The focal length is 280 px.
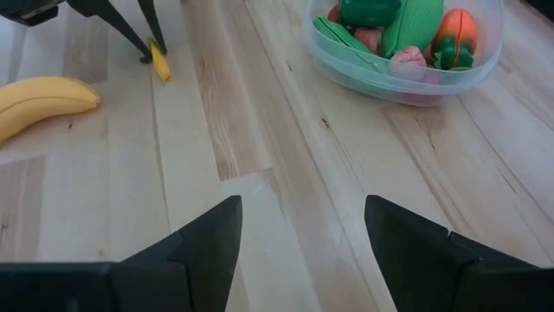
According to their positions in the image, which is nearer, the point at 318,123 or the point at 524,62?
the point at 318,123

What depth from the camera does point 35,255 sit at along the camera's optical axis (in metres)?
0.20

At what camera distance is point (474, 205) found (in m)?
0.21

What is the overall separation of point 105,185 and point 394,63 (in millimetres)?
254

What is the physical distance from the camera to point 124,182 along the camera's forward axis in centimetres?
22.7

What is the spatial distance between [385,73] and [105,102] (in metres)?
0.26

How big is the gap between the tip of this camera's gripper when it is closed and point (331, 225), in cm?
10.8

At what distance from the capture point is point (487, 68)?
0.764ft

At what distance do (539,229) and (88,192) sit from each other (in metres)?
0.34

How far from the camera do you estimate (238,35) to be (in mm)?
316

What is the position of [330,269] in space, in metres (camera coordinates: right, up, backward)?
(0.036, -0.077, -0.193)

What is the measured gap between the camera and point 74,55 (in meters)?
0.30

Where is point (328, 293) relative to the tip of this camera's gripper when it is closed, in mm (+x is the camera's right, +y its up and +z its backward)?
(23, -71, -76)

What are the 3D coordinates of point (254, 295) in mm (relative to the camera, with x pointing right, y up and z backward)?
(-16, -91, -185)

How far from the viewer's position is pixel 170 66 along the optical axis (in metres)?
0.29

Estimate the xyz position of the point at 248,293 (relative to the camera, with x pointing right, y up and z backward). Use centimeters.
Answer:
(-1.9, -9.0, -18.6)

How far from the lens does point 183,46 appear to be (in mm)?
308

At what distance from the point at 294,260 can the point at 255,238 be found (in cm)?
3.2

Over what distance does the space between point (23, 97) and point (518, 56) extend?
0.47m

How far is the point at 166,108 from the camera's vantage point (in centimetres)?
26.5

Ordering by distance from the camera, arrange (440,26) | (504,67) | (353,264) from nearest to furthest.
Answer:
(353,264) → (440,26) → (504,67)

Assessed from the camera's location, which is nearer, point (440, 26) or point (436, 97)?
point (436, 97)

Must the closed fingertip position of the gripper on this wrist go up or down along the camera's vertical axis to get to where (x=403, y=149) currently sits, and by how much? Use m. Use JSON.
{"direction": "up", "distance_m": 0.026}

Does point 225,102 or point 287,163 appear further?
point 225,102

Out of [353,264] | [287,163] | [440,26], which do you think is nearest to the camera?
[353,264]

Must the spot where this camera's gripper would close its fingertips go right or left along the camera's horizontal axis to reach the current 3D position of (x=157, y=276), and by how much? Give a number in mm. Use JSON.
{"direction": "left", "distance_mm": 31}

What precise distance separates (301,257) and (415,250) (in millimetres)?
133
